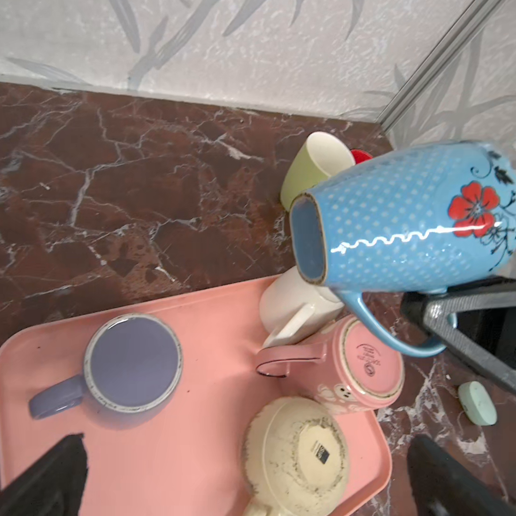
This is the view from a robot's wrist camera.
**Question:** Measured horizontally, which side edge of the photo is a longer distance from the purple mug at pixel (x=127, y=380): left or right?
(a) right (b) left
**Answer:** a

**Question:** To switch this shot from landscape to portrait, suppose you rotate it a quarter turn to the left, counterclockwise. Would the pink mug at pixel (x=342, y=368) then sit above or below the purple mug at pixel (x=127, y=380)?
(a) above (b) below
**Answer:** a

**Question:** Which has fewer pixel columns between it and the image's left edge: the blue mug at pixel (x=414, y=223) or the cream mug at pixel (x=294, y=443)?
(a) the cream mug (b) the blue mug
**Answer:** a

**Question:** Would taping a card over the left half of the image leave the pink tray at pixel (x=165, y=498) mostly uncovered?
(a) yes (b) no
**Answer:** b

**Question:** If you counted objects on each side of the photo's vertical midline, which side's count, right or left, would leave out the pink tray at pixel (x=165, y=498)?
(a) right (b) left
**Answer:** a

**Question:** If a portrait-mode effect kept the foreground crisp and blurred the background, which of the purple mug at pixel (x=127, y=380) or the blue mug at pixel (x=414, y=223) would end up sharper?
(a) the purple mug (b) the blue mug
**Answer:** b

